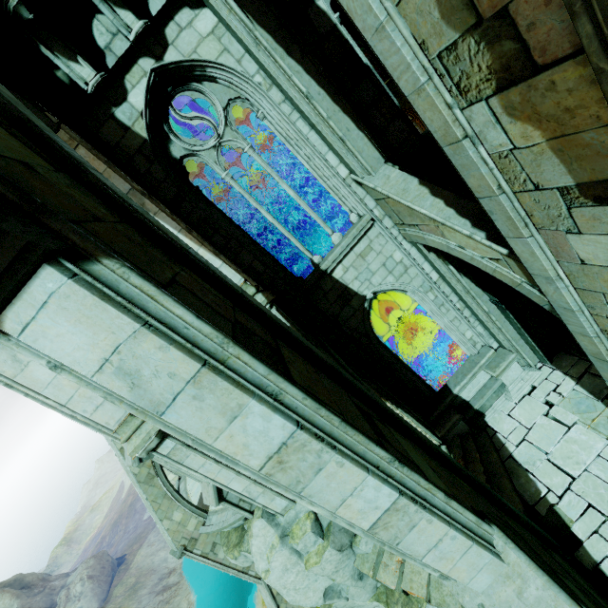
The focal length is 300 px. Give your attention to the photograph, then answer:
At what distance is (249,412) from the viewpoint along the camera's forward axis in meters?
2.13

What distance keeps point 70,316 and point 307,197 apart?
502 inches

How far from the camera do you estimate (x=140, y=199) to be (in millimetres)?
6164

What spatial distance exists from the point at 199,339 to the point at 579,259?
512cm

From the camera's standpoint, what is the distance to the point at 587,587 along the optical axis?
226 inches

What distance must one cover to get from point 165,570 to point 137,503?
21187 mm

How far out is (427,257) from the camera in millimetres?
8297

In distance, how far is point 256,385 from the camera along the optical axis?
2.23m

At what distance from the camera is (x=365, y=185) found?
291 inches

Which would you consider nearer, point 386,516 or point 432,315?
point 386,516

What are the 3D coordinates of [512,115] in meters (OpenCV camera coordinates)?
(2.22, -2.01, 3.23)

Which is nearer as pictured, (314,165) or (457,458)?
(314,165)

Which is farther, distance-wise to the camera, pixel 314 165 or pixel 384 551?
pixel 384 551

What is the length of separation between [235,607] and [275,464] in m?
45.2

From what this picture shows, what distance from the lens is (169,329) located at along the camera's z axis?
6.42ft

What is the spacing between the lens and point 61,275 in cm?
164

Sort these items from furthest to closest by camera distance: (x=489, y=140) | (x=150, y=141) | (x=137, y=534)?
(x=137, y=534) > (x=150, y=141) > (x=489, y=140)

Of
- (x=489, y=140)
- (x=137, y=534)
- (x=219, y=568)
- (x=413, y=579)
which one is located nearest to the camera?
(x=489, y=140)

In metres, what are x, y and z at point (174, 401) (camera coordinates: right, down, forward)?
(-0.84, 0.63, 1.98)

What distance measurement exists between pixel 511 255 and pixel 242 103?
20.9 ft

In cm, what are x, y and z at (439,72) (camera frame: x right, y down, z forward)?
(153, -262, 344)

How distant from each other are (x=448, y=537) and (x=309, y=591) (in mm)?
8460

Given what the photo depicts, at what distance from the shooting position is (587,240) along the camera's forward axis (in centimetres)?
388
